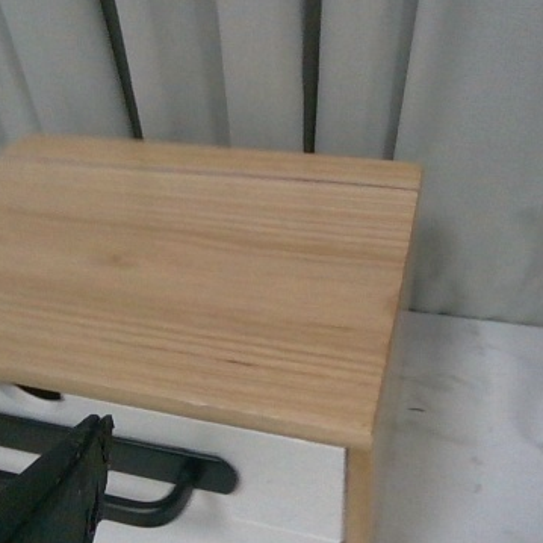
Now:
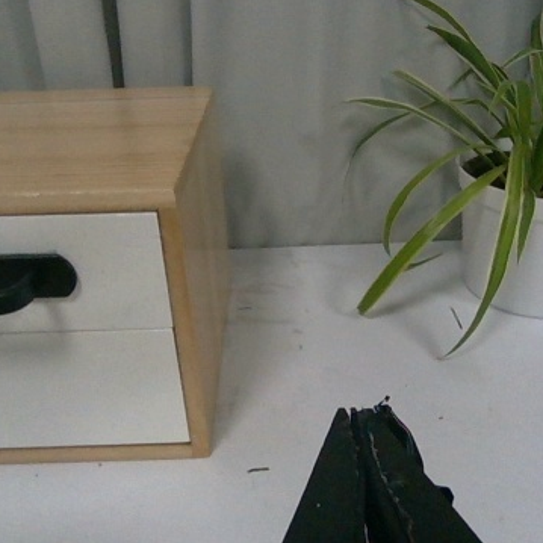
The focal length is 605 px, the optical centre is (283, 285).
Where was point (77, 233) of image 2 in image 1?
[246, 445]
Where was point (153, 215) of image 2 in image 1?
[340, 450]
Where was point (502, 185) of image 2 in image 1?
out of view
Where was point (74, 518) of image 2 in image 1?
out of view
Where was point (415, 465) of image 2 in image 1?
on the gripper
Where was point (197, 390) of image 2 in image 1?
out of view
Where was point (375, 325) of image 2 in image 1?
out of view
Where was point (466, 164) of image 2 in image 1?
out of view
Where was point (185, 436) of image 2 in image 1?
out of view
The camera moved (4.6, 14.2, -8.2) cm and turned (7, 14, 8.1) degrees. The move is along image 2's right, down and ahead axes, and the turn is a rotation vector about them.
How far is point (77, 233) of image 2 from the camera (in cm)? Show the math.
Match in image 1: (246, 445)
Lens distortion: small
Corrected for the turn = (246, 445) rotated by (-7, -14, -8.1) degrees = (119, 551)
Parallax in y = 551 − 233 = 318 px
Pixels from centre = 551 − 285 = 266 px
Depth = (focal length × move down − pixels from centre × move ahead) ÷ parallax = (605 × 14.2 − 266 × (-8.2)) ÷ 318 = (8591 − (-2181.2)) ÷ 318 = 10772.2 ÷ 318 = 33.9 cm
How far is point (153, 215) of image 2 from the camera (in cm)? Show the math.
Match in image 1: (340, 450)
Lens distortion: small
Corrected for the turn = (340, 450) rotated by (-7, -14, -8.1) degrees = (220, 534)
Parallax in y = 534 − 215 = 319 px
Pixels from centre = 534 − 285 = 249 px
Depth = (focal length × move down − pixels from centre × move ahead) ÷ parallax = (605 × 14.2 − 249 × (-8.2)) ÷ 319 = (8591 − (-2041.8)) ÷ 319 = 10632.8 ÷ 319 = 33.3 cm
